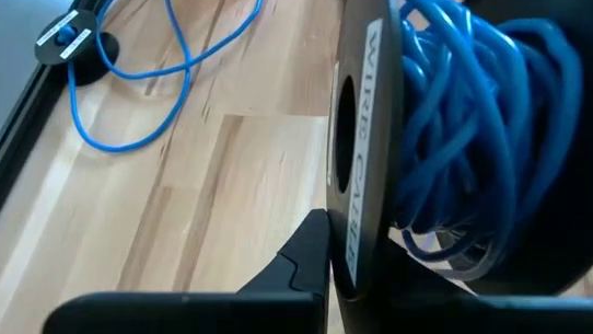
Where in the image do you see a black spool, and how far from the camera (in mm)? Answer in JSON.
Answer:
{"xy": [362, 131], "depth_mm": 72}

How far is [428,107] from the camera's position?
2.90 inches

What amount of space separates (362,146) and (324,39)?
0.268 metres

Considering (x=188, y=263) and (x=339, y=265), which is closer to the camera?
(x=339, y=265)

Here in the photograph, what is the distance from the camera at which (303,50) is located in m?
0.315

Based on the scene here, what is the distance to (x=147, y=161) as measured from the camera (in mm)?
298

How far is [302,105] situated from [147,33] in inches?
7.88

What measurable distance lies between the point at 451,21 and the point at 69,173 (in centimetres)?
33.1

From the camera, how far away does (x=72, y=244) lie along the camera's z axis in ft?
0.909

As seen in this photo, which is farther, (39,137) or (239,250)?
(39,137)

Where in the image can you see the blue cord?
[461,131]

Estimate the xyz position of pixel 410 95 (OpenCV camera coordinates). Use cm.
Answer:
(2.4, -1.5, 7.6)

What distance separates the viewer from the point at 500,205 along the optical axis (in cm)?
7.6

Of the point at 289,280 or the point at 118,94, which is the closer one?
the point at 289,280

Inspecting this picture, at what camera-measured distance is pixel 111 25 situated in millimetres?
385

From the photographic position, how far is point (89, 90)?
1.140ft

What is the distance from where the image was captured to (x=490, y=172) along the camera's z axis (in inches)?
2.98

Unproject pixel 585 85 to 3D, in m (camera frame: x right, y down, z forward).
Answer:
(0.060, -0.017, 0.073)
